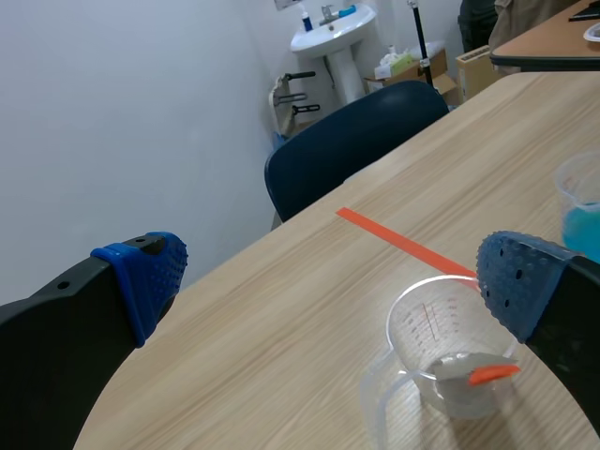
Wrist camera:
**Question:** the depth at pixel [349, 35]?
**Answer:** 227 centimeters

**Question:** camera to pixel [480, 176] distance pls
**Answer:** 54 centimeters

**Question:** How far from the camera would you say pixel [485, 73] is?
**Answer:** 182 centimeters

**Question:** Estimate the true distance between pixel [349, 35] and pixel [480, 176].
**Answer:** 207 centimeters

